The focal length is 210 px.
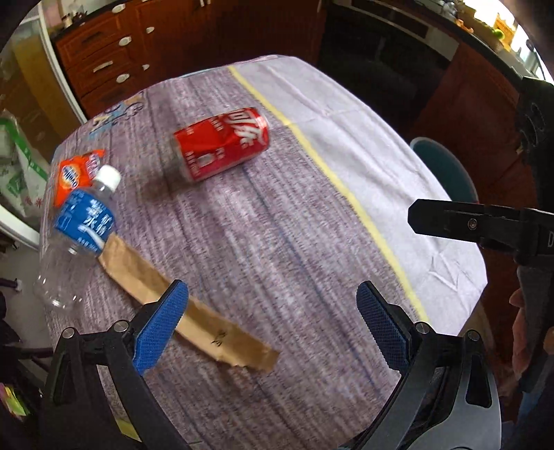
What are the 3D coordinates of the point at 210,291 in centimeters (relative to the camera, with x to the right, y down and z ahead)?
(-5.2, 5.8, 17.3)

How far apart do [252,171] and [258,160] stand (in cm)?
1.8

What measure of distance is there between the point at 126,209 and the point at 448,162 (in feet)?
2.162

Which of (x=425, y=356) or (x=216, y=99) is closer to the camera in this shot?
(x=425, y=356)

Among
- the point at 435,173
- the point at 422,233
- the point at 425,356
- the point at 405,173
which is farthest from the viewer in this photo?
the point at 435,173

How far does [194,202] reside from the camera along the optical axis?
0.208m

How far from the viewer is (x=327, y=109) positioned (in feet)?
0.958

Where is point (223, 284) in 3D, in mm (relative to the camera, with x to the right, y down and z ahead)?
(-41, 51, 176)

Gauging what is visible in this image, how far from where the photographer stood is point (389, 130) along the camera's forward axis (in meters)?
0.286

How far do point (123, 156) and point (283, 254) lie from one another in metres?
0.249

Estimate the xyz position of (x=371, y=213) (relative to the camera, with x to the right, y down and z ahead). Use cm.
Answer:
(11.0, -1.2, 21.5)

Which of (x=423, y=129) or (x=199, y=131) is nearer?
(x=199, y=131)

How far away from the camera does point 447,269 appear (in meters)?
0.192

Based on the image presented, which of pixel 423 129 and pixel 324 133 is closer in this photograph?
pixel 324 133

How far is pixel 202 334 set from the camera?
15.5cm

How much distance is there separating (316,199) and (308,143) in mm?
85

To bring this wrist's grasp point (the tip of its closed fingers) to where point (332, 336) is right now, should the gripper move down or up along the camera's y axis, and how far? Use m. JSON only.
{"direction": "down", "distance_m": 0.063}

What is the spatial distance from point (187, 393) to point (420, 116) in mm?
931

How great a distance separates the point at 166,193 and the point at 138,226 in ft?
0.154

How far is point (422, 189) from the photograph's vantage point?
0.238 metres

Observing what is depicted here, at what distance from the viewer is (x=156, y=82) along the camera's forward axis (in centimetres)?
92.3

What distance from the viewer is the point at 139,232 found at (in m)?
0.191

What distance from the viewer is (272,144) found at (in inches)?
9.77

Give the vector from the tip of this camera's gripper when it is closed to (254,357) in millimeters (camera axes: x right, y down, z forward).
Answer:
(-13, 71, 16)

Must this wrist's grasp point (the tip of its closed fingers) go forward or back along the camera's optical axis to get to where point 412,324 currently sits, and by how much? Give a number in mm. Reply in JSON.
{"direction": "back", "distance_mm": 65}

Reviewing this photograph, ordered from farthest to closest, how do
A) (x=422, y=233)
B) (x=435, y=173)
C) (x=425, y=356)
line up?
(x=435, y=173), (x=422, y=233), (x=425, y=356)

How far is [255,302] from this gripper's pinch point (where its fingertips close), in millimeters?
53
